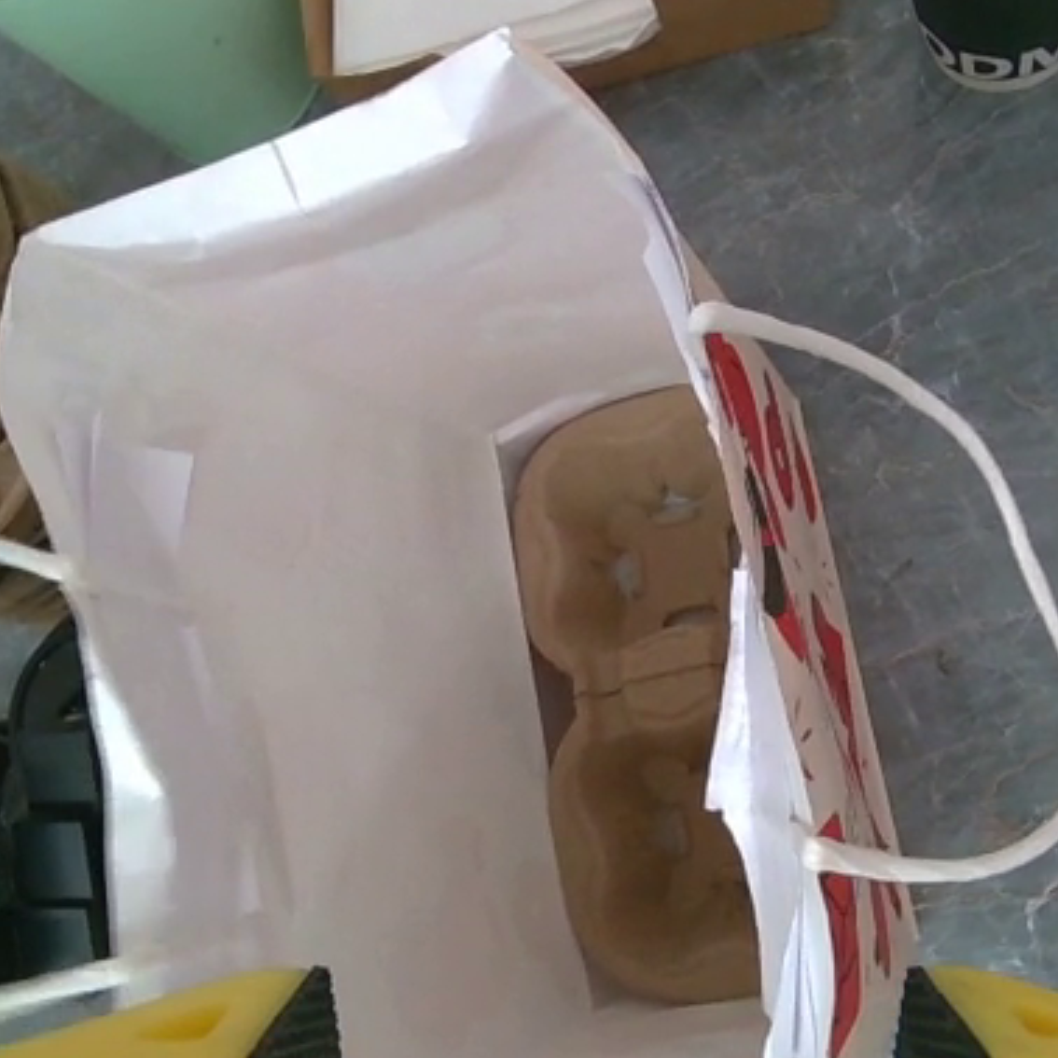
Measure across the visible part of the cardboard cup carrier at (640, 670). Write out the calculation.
Actual size ≈ 21.5 cm
Edge pixels: (606, 407), (685, 1004)
Apparent size = √((685 − 606)² + (1004 − 407)²) = 602 px
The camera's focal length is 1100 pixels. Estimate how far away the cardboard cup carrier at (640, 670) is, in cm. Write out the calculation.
Depth = focal length × actual size ÷ apparent size = 1100 × 21.5 ÷ 602 = 39.3 cm
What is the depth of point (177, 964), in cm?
21.1
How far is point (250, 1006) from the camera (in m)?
0.081
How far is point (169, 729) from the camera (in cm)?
23.0
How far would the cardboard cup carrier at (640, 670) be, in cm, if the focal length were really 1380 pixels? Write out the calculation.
Depth = focal length × actual size ÷ apparent size = 1380 × 21.5 ÷ 602 = 49.3 cm
